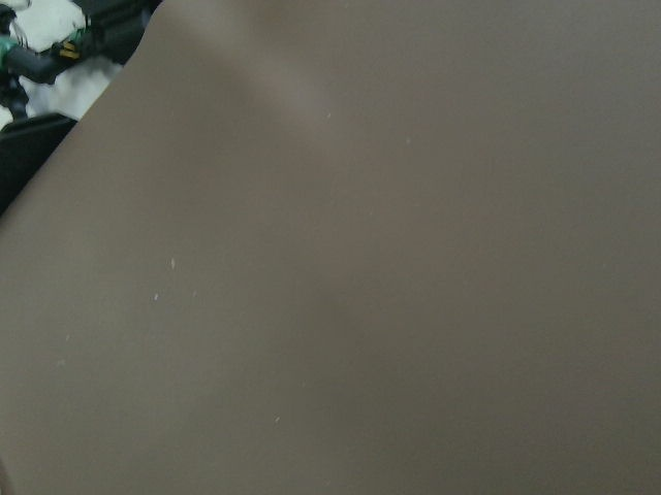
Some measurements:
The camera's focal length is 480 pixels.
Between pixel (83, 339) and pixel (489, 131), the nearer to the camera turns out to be pixel (489, 131).
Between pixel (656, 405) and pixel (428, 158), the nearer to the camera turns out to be pixel (656, 405).
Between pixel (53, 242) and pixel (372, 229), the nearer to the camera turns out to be pixel (372, 229).
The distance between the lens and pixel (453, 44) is 352 mm.
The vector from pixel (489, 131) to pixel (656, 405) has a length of 197 mm.
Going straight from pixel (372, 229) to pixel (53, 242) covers 342 mm.
